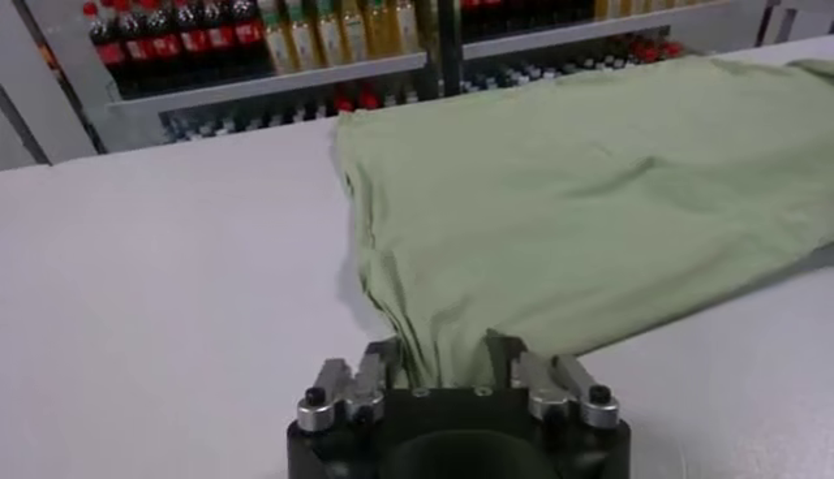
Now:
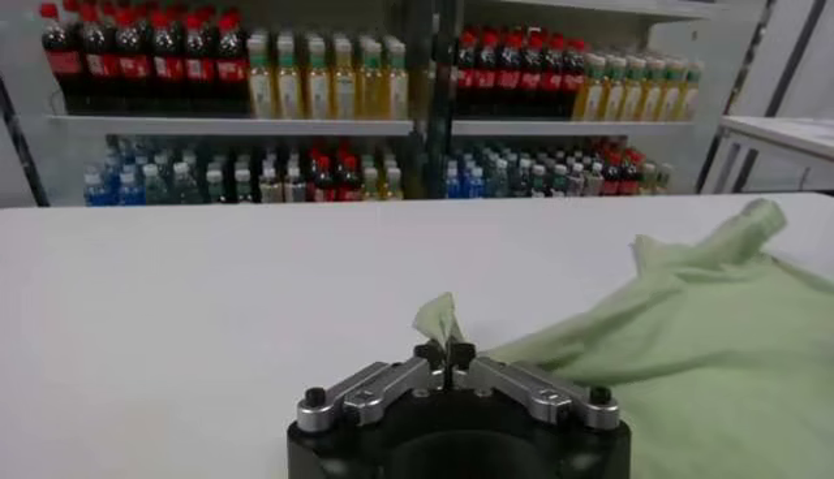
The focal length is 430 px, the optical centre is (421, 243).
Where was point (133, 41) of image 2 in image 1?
[161, 21]
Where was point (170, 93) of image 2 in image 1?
[201, 65]
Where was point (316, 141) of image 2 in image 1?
[337, 89]
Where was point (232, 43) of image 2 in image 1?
[245, 7]
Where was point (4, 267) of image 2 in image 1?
[72, 198]
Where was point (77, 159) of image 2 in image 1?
[139, 140]
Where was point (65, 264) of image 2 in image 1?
[113, 191]
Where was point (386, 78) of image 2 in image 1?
[392, 13]
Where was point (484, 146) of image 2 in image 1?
[506, 68]
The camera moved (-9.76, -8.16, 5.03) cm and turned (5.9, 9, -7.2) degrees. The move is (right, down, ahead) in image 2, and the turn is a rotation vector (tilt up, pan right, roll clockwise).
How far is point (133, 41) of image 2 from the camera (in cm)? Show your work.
In image 1: (161, 21)
Lens distortion: small
Corrected for the turn = (161, 21) rotated by (-5.9, -9, 7.2) degrees = (107, 18)
Disparity in x = 107 - 133 = -26 px
Pixels from centre = 107 - 421 = -314 px
Depth = (focal length · move right - pixels from centre · move ahead) / disparity = (430 · (-9.76) - (-314) · 5.03) / (-26) = (-4196.8 - (-1579.42)) / (-26) = -2617.38 / (-26) = 100.7 cm
